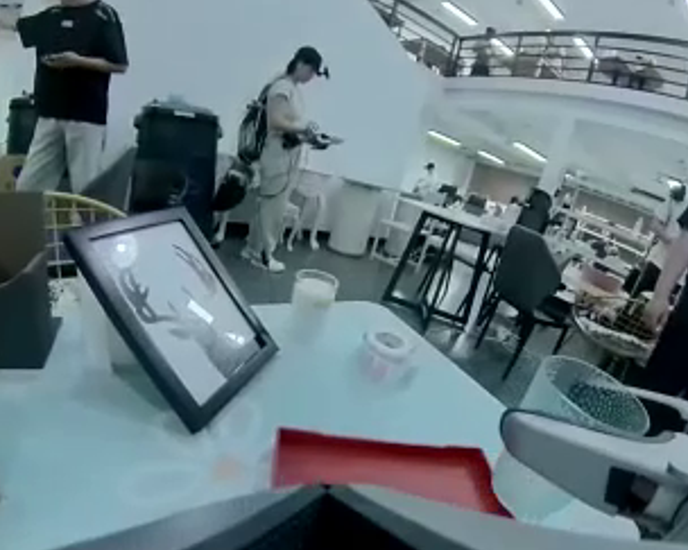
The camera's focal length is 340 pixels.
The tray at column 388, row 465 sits 26.1 cm from the camera.
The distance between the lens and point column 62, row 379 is 24.8 cm.
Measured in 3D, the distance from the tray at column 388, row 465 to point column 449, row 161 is 517.5 cm.
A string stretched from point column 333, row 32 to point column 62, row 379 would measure 331.8 cm.
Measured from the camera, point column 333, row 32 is 271.4 cm away.
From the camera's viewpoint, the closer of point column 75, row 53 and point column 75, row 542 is point column 75, row 542.
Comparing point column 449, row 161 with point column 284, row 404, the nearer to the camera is point column 284, row 404.
